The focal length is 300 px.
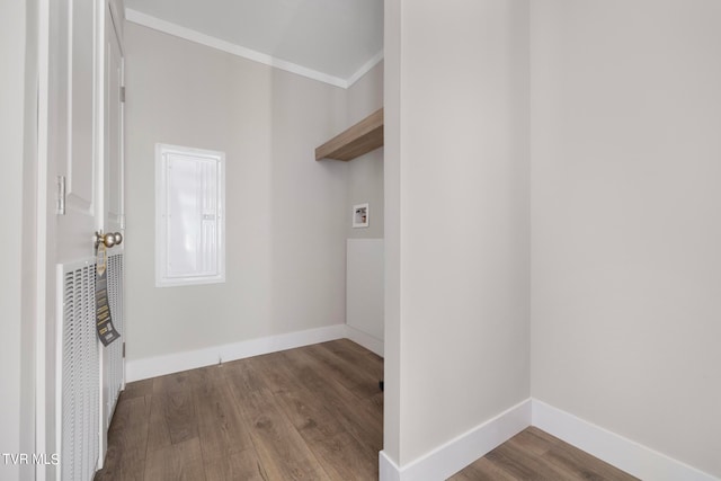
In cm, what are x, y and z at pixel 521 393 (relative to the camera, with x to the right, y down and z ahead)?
(84, 80, 157)

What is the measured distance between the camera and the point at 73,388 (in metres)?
0.85

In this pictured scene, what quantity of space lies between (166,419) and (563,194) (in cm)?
240

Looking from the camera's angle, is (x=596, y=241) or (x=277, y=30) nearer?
(x=596, y=241)

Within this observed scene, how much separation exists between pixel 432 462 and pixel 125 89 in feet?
9.19

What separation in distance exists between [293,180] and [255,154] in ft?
1.27

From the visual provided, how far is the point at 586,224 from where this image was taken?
1410mm

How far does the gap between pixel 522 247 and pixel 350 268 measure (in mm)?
1659

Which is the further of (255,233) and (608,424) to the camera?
(255,233)

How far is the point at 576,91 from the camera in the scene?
4.75ft

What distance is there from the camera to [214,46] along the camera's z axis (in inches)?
93.0

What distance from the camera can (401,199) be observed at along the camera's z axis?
113cm

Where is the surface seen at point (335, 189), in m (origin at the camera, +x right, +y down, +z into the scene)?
(-0.25, -0.50, 2.96)

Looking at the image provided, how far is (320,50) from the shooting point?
2.55m

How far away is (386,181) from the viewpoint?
3.94 ft

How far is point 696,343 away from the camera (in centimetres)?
112

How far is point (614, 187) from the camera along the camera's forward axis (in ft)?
4.34

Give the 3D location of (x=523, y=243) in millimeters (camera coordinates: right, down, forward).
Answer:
(859, 18, 1590)

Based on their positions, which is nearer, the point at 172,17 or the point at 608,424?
the point at 608,424

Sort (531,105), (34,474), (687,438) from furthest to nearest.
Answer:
(531,105), (687,438), (34,474)

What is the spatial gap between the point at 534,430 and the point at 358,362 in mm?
1255

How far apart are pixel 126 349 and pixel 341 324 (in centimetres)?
169

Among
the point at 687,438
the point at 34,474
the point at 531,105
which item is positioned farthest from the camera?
the point at 531,105
